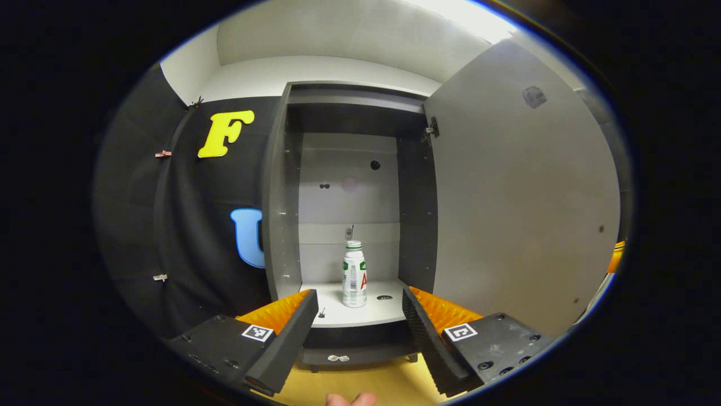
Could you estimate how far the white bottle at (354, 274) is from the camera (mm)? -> About 401 mm from the camera.
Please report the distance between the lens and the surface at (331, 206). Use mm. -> The depth is 601 mm.
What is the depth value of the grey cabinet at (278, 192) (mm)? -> Maybe 343 mm.
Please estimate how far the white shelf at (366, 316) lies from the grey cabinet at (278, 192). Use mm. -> About 379 mm.
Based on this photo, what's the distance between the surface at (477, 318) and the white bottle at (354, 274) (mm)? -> Approximately 354 mm.
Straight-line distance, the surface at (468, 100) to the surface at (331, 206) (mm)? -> Roughly 525 mm in a straight line.
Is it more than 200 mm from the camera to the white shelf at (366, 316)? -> Yep.
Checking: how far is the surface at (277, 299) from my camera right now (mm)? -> That's 274 mm.
